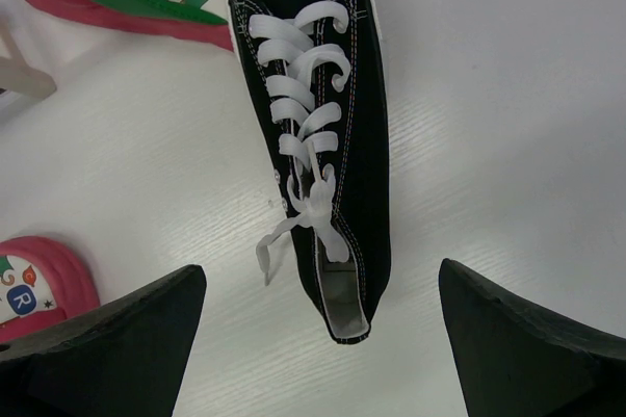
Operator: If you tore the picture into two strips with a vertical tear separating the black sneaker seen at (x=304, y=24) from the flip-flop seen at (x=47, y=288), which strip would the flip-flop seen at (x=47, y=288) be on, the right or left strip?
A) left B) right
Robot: A
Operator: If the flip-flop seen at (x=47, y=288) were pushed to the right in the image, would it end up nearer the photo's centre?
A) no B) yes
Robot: B
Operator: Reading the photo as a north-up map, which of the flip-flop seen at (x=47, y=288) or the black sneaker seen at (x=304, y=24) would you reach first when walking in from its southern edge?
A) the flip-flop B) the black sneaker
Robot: A
